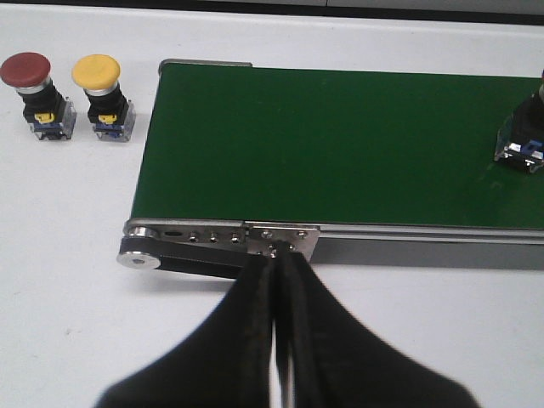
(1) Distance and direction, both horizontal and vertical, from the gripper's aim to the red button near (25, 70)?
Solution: 19.4 cm left; 4.1 cm up
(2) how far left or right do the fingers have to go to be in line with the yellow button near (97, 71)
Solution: 13.9 cm left
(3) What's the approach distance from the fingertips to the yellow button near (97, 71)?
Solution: About 25.9 cm
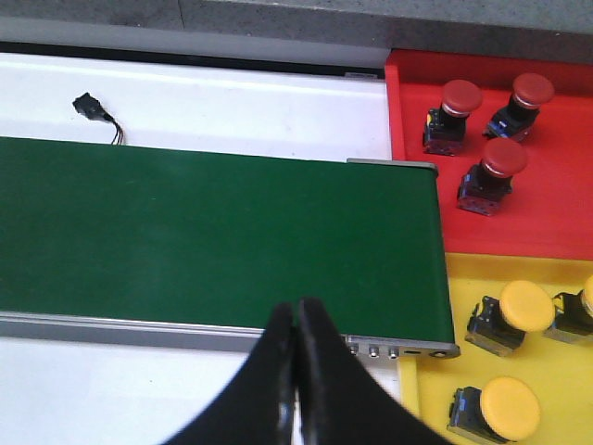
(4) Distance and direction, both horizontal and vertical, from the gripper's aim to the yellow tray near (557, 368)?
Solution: 21.1 cm right; 17.8 cm down
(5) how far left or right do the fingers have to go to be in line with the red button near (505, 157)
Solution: 17.8 cm right
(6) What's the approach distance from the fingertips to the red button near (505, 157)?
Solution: About 27.8 cm
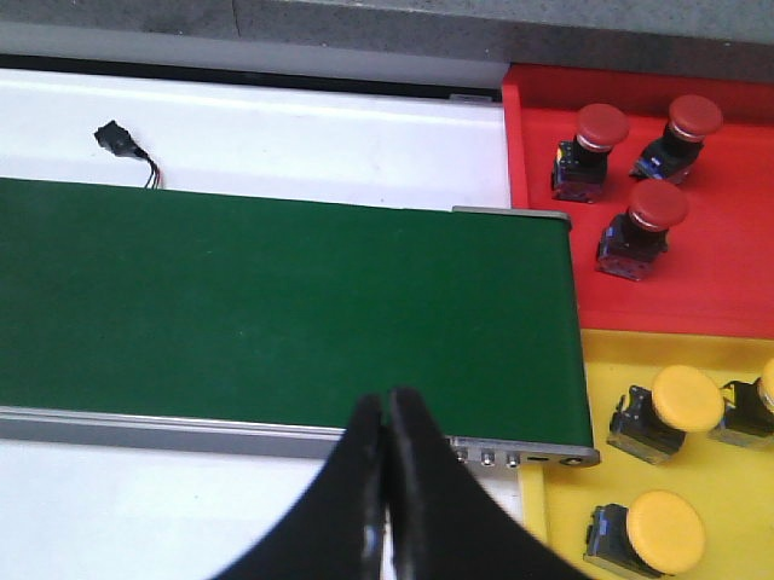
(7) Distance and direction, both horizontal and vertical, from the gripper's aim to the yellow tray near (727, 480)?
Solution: 21.1 cm right; 17.7 cm down
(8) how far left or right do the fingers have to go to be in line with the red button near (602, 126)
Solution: 15.4 cm right
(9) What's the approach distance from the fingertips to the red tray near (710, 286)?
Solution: About 31.1 cm
